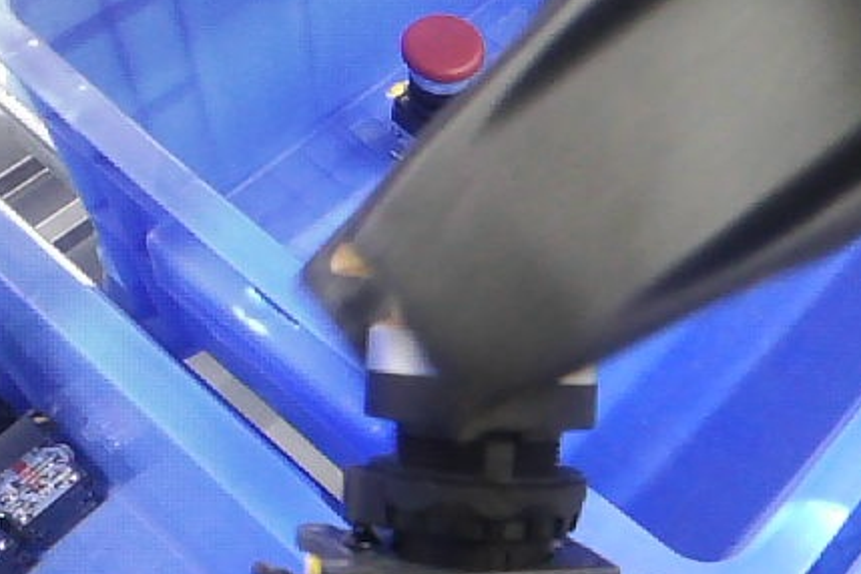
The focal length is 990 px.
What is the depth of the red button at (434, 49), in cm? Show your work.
Actual size: about 3.8 cm
Edge pixels: (402, 49), (484, 49)
Size in pixels = 484 - 402 = 82 px
Depth = focal length * actual size / size in pixels = 990 * 3.8 / 82 = 45.9 cm
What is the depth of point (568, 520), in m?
0.13
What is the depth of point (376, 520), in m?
0.12
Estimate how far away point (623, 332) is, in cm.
11.6
